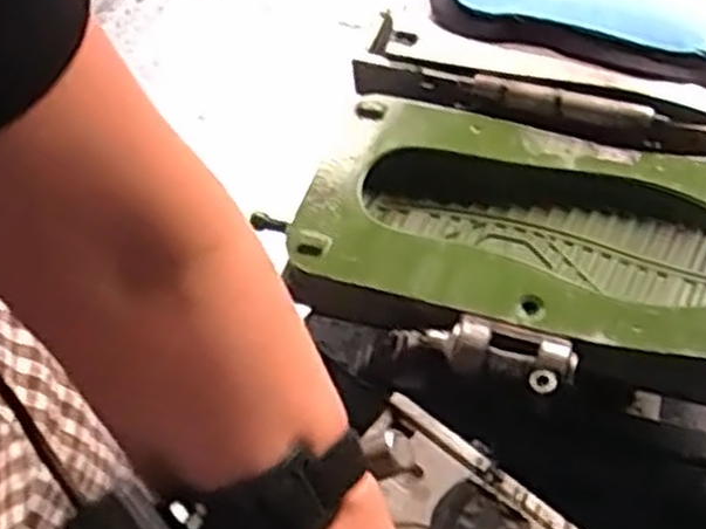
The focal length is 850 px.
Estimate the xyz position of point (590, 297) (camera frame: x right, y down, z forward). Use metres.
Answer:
(0.153, 0.022, 0.536)

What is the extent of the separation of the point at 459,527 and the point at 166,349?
0.731 feet

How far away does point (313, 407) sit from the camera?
349 millimetres

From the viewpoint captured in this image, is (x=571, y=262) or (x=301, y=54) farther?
(x=301, y=54)

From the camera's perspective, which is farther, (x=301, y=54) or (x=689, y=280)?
(x=301, y=54)

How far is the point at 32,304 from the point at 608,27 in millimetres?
479

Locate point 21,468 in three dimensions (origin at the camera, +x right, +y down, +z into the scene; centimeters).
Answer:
(-16.3, 10.1, 46.7)

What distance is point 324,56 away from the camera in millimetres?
1876

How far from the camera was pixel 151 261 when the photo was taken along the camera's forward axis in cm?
31.8

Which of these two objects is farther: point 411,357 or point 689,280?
point 411,357

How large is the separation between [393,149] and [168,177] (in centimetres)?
32.9

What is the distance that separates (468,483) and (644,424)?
22.5 centimetres

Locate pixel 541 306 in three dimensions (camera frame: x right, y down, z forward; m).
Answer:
(0.121, 0.027, 0.537)

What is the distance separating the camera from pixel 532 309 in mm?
539

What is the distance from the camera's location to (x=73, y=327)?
33.6 centimetres

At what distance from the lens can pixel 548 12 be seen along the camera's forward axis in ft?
2.177

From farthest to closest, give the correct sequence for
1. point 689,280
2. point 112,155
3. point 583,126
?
point 583,126 > point 689,280 > point 112,155

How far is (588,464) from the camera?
0.629 m

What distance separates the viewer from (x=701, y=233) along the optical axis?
0.573m

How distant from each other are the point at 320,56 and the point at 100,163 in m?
1.644

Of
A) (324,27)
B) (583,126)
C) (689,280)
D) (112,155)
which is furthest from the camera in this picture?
(324,27)

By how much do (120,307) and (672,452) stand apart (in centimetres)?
46.1

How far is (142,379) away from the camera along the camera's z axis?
33.9 centimetres
